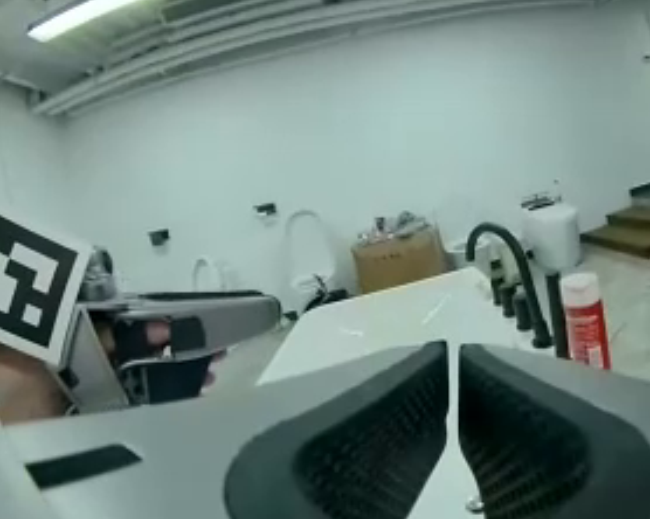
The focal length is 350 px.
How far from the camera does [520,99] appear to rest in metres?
3.266

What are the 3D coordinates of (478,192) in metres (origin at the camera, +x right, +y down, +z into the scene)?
(1.620, -0.672, 3.562)

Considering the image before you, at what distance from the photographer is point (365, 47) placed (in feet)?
11.479

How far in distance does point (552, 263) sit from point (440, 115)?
1.969 metres

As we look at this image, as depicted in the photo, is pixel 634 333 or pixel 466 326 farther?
pixel 634 333

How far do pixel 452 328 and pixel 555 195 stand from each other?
2921 mm

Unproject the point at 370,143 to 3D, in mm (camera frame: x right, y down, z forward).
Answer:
(449, -1219, 3696)

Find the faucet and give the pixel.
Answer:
[531,293]

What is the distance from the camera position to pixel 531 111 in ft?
10.719

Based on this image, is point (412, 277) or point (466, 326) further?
point (412, 277)

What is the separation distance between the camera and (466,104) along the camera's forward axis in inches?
133.83

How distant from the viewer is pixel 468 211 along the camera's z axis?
350.2 cm

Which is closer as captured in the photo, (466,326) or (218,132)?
(466,326)

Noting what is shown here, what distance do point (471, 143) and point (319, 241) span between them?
6.334 feet

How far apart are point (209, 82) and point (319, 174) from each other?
1.705 m

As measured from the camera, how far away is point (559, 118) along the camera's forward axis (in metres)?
3.218

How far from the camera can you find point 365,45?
3.494 metres

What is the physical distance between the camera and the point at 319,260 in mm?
3698
